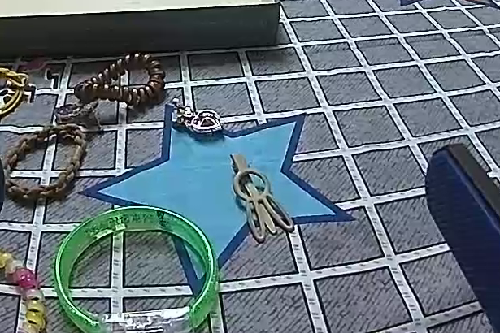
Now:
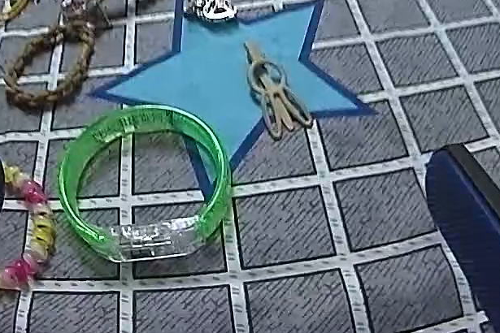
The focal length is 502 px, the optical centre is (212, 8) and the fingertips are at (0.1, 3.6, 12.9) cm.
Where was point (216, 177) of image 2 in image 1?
[204, 273]
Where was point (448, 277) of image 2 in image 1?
out of view
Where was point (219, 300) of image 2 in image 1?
out of view
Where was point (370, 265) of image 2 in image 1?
out of view
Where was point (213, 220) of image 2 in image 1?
[202, 311]
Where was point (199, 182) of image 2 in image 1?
[187, 278]
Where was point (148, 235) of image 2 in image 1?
[140, 323]
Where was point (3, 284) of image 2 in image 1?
out of view
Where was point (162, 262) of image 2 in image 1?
out of view
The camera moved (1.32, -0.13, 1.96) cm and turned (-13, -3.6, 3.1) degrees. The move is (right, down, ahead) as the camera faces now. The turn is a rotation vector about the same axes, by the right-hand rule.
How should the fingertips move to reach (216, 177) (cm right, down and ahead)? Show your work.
In image 1: (204, 273)
Lens distortion: too large to triangulate
Depth by eye ≈ 20.9 cm
Right of the camera ≈ 0.2 cm
Down from the camera ≈ 7.3 cm
From the fingertips = (right, down, depth) - fingertips = (0.2, 7.3, 20.9) - (0.1, 3.6, 12.9) = (0.1, 3.7, 8.0) cm
Is that point where the fingertips would close? no
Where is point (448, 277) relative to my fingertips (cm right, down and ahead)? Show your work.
In image 1: out of view, so can't triangulate
Depth by eye ≈ 15.7 cm
Right of the camera ≈ 9.1 cm
Down from the camera ≈ 10.3 cm
From the fingertips = (right, down, depth) - fingertips = (9.1, 10.3, 15.7) - (0.1, 3.6, 12.9) = (9.0, 6.7, 2.8) cm
Is that point where the fingertips would close? no
